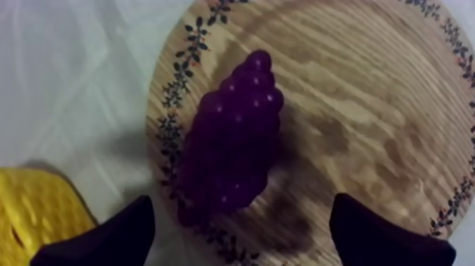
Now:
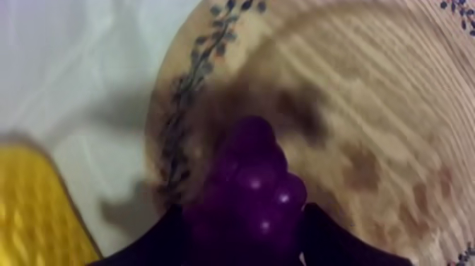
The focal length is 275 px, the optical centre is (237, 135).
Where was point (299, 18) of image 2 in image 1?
[254, 22]
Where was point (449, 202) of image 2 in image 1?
[423, 152]
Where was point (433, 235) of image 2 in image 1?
[417, 186]
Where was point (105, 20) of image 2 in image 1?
[101, 50]
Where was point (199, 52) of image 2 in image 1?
[180, 63]
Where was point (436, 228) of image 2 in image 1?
[417, 179]
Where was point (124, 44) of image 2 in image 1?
[120, 67]
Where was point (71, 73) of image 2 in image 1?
[78, 98]
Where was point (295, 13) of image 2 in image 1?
[251, 19]
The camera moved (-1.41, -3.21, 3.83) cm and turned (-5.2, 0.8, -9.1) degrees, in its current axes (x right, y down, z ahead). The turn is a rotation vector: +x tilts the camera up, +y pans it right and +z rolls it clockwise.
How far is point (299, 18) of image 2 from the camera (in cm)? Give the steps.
In image 1: (254, 22)
Lens distortion: too large to triangulate
Depth: about 17.1 cm
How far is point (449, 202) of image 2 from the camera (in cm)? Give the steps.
In image 1: (423, 152)
Lens distortion: too large to triangulate
Depth: about 17.2 cm
